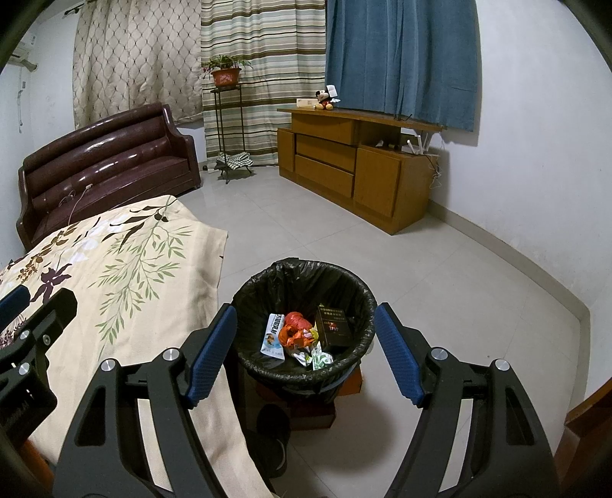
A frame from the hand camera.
Tell me the distance from the viewpoint to point (448, 148). Report lengths in millimeters. -> Approximately 1319 mm.
what is distance of point (367, 304) to the camera
Report lengths in millimeters. -> Approximately 359 mm.
If I drew a straight line from point (505, 294) to point (203, 353), how long would it be, in millimeters? -> Approximately 1453 mm.
What's the 3D distance point (448, 336) to point (116, 307), in millimeters? -> Approximately 1057 mm.
Please determine whether point (296, 415) is closer to the camera than point (116, 307). (Y/N) -> N.
Who is nearer to the camera, point (505, 294) or point (448, 336)? -> Point (448, 336).
